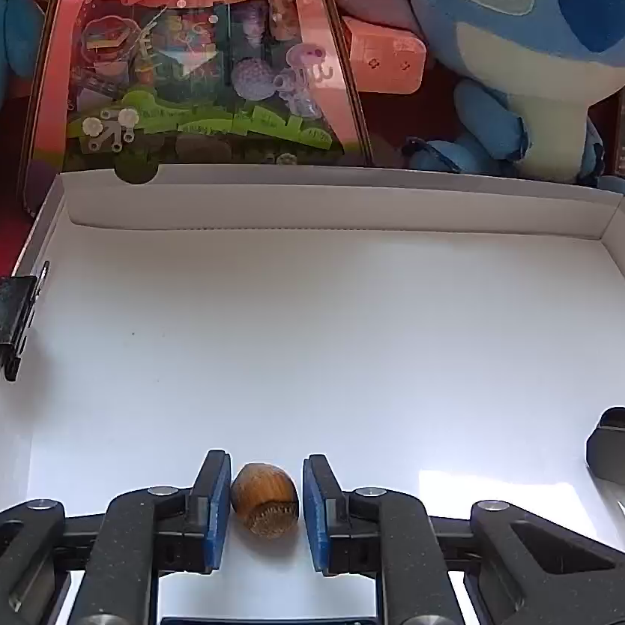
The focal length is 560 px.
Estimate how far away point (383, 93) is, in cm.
26.2
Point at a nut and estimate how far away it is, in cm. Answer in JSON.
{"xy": [264, 500], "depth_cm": 15.3}
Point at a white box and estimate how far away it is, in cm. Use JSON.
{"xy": [348, 211], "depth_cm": 25.8}
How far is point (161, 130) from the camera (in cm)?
24.6
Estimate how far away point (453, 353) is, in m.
0.217
